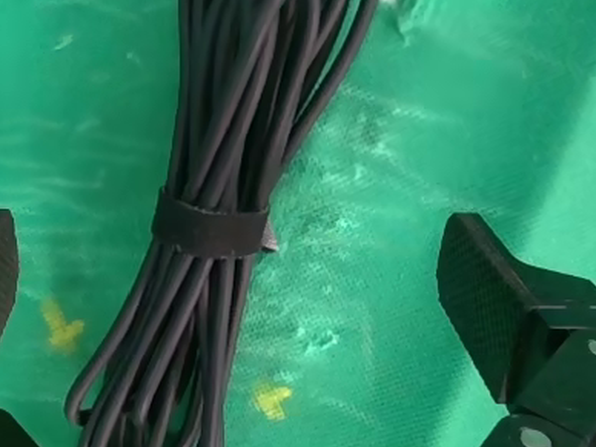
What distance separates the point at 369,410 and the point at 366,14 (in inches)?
4.36

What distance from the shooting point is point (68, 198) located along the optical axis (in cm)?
17.3

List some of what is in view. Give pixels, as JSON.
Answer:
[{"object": "data cable", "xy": [240, 183]}]

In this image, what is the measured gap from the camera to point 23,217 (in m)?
0.173

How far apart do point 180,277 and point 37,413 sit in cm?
7.1

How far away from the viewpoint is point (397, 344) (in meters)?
0.196

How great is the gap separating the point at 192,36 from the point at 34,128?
0.051 metres

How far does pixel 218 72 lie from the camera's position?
0.149 meters

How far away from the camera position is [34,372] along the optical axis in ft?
0.607

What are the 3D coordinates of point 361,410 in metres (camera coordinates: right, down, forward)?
(0.017, 0.054, 0.200)

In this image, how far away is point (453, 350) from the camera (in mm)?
198

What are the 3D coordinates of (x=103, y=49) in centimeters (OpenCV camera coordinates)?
(-5.0, -4.5, 16.4)

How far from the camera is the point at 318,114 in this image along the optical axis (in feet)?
0.554

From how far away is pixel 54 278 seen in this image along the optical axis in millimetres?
178

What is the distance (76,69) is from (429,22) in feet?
0.297
